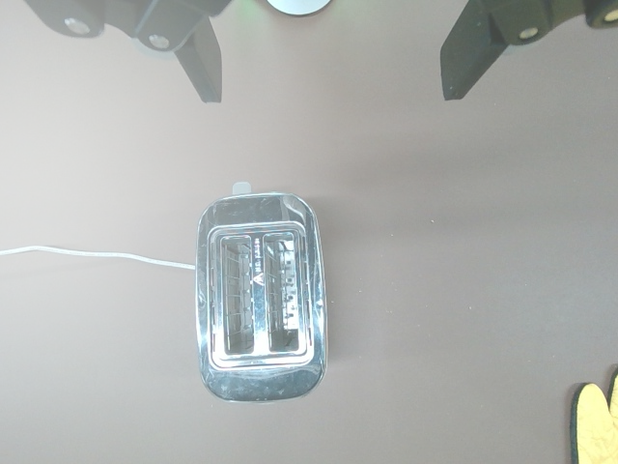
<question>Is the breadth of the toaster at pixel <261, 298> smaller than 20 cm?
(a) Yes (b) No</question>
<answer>a</answer>
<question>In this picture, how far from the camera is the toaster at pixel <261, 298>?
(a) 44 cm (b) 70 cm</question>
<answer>a</answer>
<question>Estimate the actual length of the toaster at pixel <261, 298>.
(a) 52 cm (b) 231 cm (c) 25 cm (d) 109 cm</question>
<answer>c</answer>
